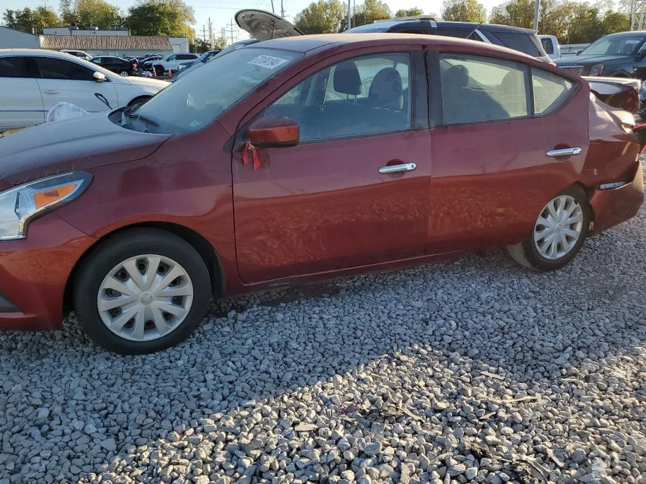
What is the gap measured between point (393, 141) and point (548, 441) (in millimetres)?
1877

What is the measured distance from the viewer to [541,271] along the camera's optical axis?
4.47m

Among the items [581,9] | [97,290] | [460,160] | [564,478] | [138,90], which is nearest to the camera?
[564,478]

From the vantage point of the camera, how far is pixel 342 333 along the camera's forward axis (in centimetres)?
354

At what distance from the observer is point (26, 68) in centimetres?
900

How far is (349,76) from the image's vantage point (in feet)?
11.8

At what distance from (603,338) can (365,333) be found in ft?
4.70

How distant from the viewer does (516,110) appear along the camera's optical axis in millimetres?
4022

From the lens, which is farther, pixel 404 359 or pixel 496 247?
pixel 496 247

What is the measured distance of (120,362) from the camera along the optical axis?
315 centimetres

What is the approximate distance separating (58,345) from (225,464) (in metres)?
1.46

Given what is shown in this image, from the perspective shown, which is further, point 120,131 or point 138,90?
point 138,90

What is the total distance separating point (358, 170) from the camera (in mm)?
3480

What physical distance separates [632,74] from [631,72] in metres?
0.05

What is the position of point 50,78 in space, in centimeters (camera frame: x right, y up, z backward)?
(-435, 262, -913)

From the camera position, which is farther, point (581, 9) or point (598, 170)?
point (581, 9)

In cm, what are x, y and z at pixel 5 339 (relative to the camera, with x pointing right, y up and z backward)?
(-186, -57, -337)

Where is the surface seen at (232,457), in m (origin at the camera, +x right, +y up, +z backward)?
(-0.38, -0.91, -2.47)

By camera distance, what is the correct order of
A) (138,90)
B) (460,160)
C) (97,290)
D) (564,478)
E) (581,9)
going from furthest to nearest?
(581,9)
(138,90)
(460,160)
(97,290)
(564,478)

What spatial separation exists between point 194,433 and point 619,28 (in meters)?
73.3

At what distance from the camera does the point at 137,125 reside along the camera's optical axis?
3641 millimetres

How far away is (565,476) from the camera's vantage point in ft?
7.94

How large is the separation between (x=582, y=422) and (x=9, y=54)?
30.8 ft
